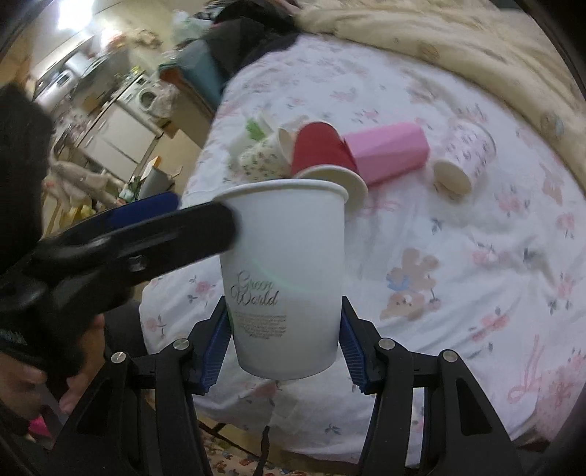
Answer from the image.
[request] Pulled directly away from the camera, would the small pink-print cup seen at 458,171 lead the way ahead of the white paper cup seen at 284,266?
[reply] yes
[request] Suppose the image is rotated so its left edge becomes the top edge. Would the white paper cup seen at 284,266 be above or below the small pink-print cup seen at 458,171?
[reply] above
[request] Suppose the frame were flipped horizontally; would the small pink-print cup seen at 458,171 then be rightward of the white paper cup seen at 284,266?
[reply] no
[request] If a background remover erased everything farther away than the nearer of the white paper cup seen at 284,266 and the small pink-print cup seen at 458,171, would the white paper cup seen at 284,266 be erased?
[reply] no
